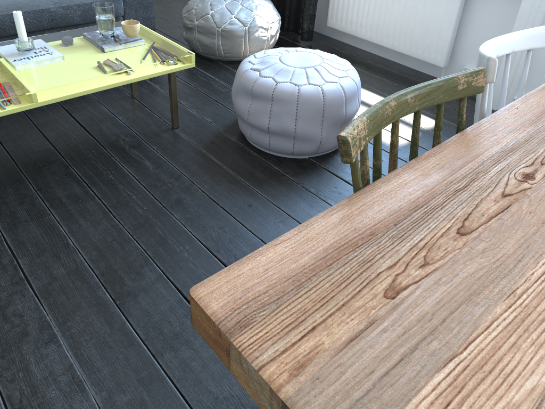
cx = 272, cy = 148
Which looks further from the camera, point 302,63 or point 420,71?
point 420,71

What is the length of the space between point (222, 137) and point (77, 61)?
9.63 meters

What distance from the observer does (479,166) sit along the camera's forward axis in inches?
33.7

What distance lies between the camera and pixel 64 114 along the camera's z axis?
2.40 meters

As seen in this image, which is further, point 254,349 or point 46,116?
point 46,116

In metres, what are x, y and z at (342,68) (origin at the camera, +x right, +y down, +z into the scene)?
(0.32, -0.37, 2.17)

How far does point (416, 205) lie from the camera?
2.46 feet

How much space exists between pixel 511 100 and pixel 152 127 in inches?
76.9

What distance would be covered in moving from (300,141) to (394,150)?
3.77 ft

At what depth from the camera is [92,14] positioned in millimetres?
2900

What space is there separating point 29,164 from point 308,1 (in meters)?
2.16

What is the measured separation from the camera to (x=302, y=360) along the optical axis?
0.51 m

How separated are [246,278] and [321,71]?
62.7 inches

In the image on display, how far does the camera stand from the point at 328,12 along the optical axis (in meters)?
3.46

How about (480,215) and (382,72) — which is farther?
(382,72)

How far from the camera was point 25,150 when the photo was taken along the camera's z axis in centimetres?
210

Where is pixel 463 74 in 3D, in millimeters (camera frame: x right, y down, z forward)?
(391, -151, 961)

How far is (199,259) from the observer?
1.60 m

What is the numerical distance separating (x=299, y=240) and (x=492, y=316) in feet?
0.85

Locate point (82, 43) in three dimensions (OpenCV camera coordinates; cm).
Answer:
(-444, -244, 1094)

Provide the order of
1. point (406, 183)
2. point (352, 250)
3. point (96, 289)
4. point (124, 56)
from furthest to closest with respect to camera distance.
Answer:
point (124, 56) > point (96, 289) > point (406, 183) > point (352, 250)

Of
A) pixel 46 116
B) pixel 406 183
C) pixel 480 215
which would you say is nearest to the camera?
pixel 480 215

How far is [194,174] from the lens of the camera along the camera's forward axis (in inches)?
79.5
